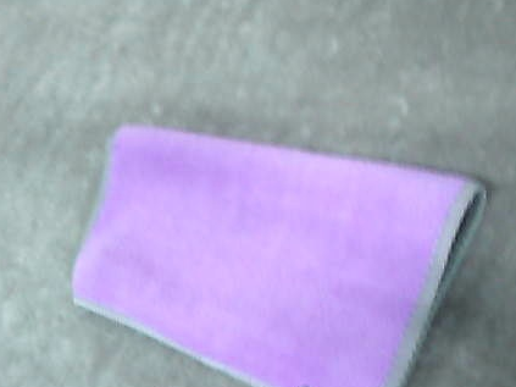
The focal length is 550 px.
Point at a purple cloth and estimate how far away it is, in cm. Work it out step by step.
Pixel: (288, 266)
Edges: (216, 365), (302, 152)
Apparent size = √((302 − 216)² + (365 − 152)²) = 230 px
Actual size ≈ 11.8 cm
Distance = focal length × actual size ÷ apparent size = 550 × 11.8 ÷ 230 = 28.2 cm
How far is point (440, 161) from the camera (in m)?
0.26
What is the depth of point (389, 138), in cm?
27.6
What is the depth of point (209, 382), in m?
0.29
